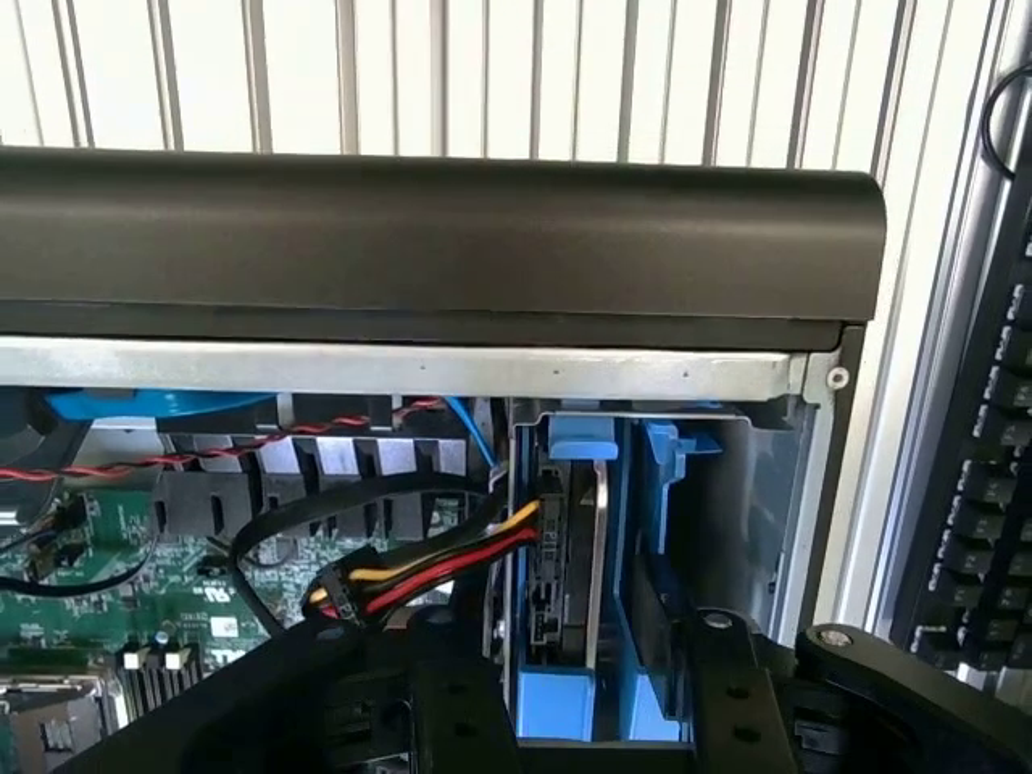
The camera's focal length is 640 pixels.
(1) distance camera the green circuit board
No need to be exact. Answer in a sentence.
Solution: The distance between the lens and the green circuit board is 32 cm.
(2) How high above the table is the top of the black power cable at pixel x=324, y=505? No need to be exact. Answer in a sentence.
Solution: The top of the black power cable at pixel x=324, y=505 is 14 cm above the table.
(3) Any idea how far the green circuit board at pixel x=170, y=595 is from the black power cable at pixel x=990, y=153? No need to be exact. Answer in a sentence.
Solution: Measured in 3D, the distance from the green circuit board at pixel x=170, y=595 to the black power cable at pixel x=990, y=153 is 45 cm.
